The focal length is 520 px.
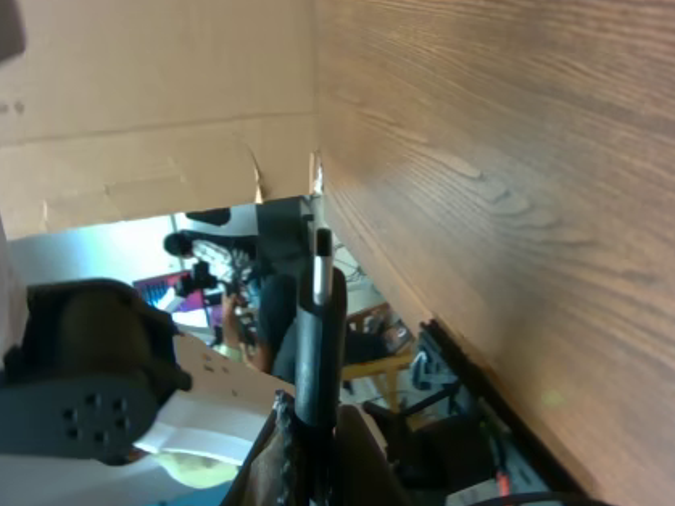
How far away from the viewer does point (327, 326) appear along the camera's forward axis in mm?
83

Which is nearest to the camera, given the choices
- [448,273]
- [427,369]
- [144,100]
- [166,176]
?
[448,273]

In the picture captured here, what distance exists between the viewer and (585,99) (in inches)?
13.32

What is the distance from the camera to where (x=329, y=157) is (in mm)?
864

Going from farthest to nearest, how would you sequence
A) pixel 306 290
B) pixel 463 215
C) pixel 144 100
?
pixel 144 100 > pixel 463 215 > pixel 306 290

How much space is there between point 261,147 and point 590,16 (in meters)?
0.618

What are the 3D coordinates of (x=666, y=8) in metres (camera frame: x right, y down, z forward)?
(0.174, -0.129, 0.273)

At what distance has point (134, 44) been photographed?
74.9 cm

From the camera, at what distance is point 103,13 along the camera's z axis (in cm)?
72.2

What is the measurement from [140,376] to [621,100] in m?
0.314

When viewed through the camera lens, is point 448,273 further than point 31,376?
Yes

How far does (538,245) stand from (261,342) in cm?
169.4

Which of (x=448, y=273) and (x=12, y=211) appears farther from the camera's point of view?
(x=12, y=211)

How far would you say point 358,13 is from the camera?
0.644 m

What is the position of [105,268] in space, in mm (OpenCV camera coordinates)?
(-1553, 102, 3476)

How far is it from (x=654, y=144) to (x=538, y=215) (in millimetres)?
115

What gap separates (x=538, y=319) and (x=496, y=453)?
0.422ft

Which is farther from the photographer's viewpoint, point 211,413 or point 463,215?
point 463,215

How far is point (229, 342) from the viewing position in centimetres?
217.5

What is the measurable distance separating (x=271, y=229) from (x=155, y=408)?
3.267 meters

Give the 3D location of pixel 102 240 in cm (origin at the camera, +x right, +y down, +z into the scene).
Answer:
(-155.5, -8.0, 342.7)

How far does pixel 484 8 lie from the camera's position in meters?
0.413

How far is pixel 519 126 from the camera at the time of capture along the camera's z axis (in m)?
0.404
